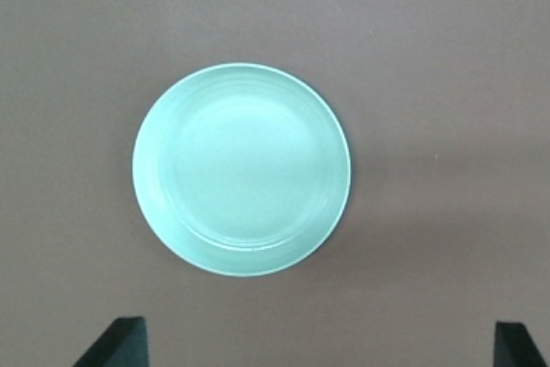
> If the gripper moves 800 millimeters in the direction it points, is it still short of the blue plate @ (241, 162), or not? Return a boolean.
False
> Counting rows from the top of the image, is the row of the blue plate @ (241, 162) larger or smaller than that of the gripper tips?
The row number is smaller for the blue plate @ (241, 162).
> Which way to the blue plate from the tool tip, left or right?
Measured against the claw, the blue plate lies left.
